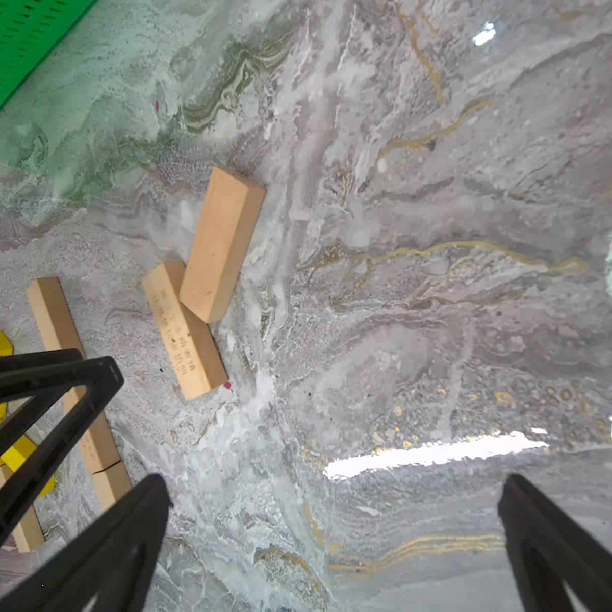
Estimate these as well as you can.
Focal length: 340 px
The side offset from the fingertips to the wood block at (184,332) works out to 8.5 cm left.
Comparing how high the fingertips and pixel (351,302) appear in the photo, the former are lower.
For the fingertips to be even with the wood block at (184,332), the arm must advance 10.7 cm.
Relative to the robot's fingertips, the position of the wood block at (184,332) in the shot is higher.
